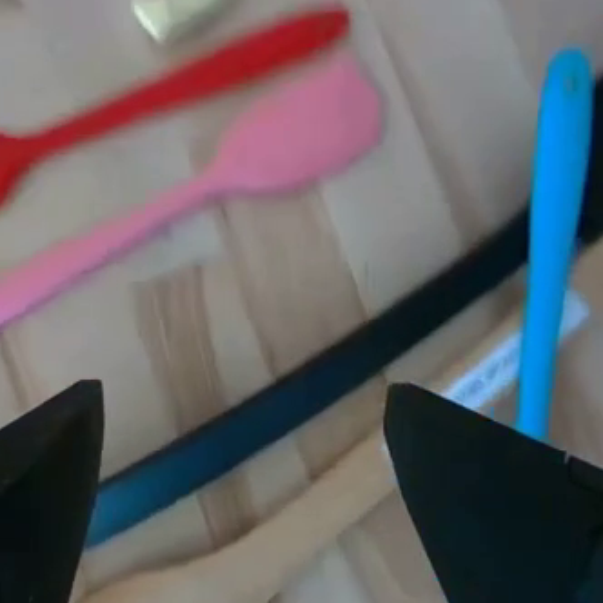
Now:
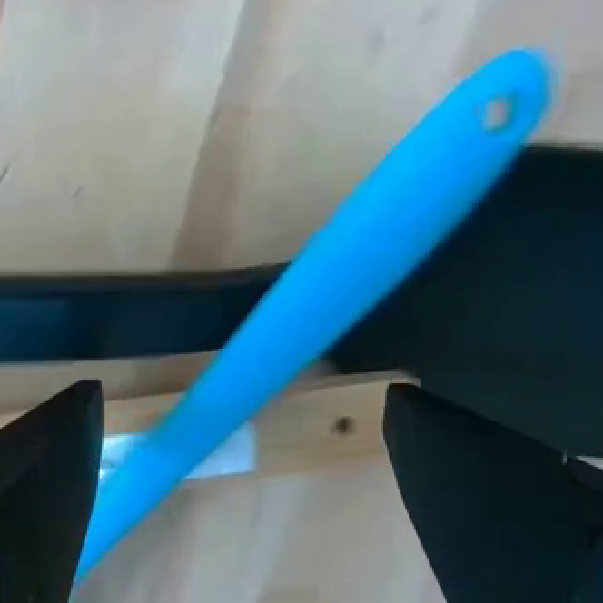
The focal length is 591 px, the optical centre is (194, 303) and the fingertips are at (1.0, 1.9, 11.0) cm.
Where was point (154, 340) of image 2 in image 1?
[486, 281]
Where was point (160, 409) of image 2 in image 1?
[525, 313]
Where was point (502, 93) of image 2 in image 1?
[569, 73]
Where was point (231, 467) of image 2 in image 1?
[577, 320]
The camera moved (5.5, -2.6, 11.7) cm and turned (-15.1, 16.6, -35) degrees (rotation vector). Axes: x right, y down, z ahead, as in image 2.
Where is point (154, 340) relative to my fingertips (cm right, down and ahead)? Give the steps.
Match in image 1: (486, 281)
Lens distortion: small
With the camera's turn undone = (486, 281) rotated by (15.1, -16.6, 35) degrees = (313, 250)
Disparity in x = 313 − 154 = 159 px
Pixels from centre = 313 − 194 = 119 px
Depth = (focal length × move right − pixels from centre × move ahead) ÷ disparity = (591 × 5.5 − 119 × 11.7) ÷ 159 = (3250.5 − 1392.3) ÷ 159 = 1858.2 ÷ 159 = 11.7 cm
Right of the camera = (x − centre x) × depth ÷ focal length = (154 − 194) × 11.7 ÷ 591 = -0.8 cm
Down from the camera = (y − centre y) × depth ÷ focal length = (340 − 303) × 11.7 ÷ 591 = 0.7 cm
Offset = (right, down, depth) − fingertips = (-0.8, 0.7, 11.7) − (1.0, 1.9, 11.0) = (-1.8, -1.2, 0.7) cm
If I closed now, would that point be between the fingertips? maybe
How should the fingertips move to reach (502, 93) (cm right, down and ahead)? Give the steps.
Match in image 1: (569, 73)
Lens distortion: too large to triangulate
Depth by eye ≈ 9.1 cm
Right of the camera = (x − centre x) × depth ÷ focal length = (502 − 194) × 9.1 ÷ 591 = 4.7 cm
Down from the camera = (y − centre y) × depth ÷ focal length = (93 − 303) × 9.1 ÷ 591 = -3.2 cm
Offset = (right, down, depth) − fingertips = (4.7, -3.2, 9.1) − (1.0, 1.9, 11.0) = (3.7, -5.1, -1.9) cm
If I closed now, would that point be between the fingertips? no
